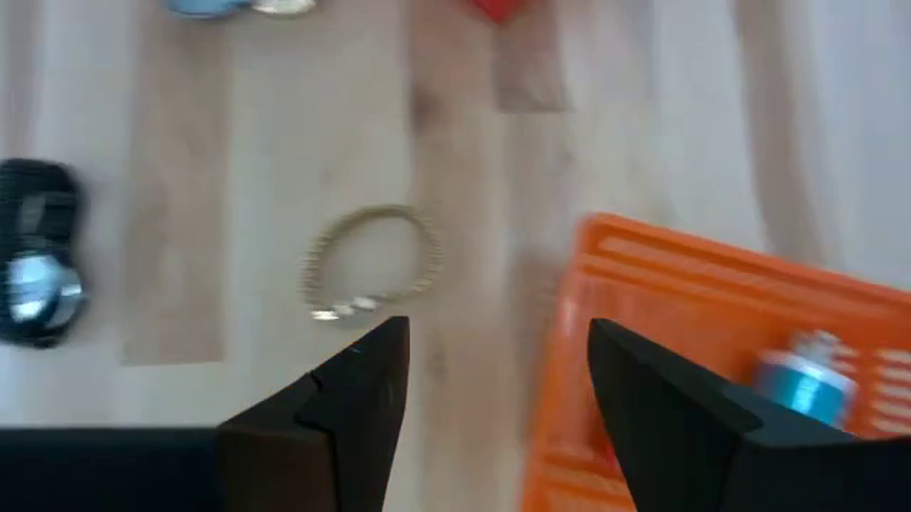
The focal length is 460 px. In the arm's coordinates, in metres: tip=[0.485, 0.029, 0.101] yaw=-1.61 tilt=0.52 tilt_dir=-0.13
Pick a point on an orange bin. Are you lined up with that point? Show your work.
Orange bin: pixel (726, 356)
Where the gripper would land: (466, 336)
Offset right in the picture ~ 0.125 m
Offset up in the picture ~ -0.010 m
Picture right, in the arm's axes = (cos(yaw), sin(yaw)) = (cos(-1.61), sin(-1.61)) = (-0.039, -0.999)
Picture up, in the arm's axes = (-sin(yaw), cos(yaw)) = (0.999, -0.039)
Move = offset right * picture right + offset up * picture up = 0.125 * (-0.039, -0.999) + (-0.010) * (0.999, -0.039) = (-0.015, -0.124) m
Target = tip + move = (0.485, 0.029) + (-0.015, -0.124) = (0.470, -0.095) m
Distance to move = sqrt((-0.015)**2 + (-0.124)**2) = 0.125 m
Lined up (within 0.02 m)? 0.125 >= 0.02, so no
